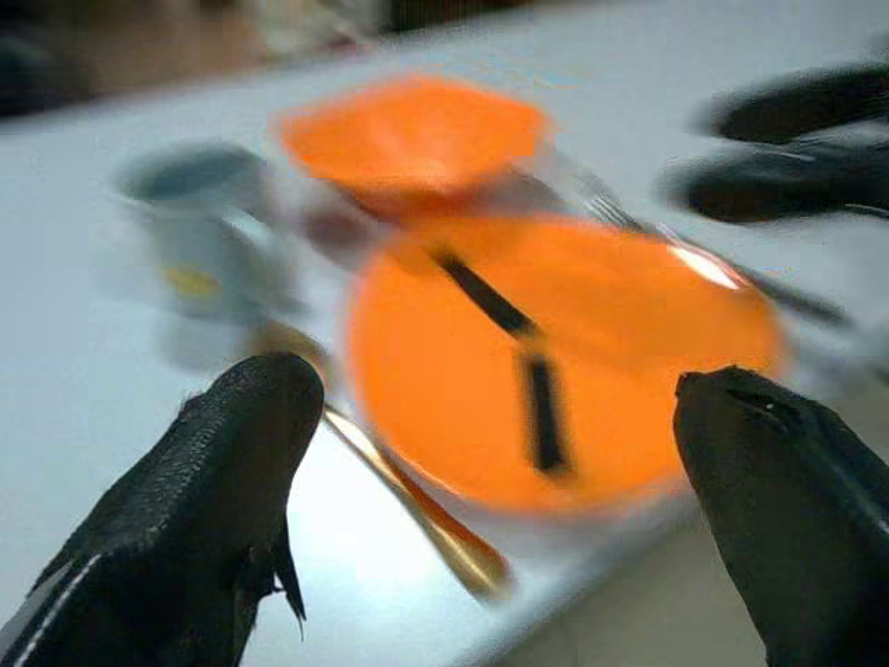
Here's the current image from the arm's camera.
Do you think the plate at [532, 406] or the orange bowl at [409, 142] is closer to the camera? Looks like the plate.
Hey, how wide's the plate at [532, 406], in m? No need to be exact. It measures about 0.22m.
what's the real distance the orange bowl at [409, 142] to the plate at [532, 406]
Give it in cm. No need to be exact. Somewhere around 27cm.
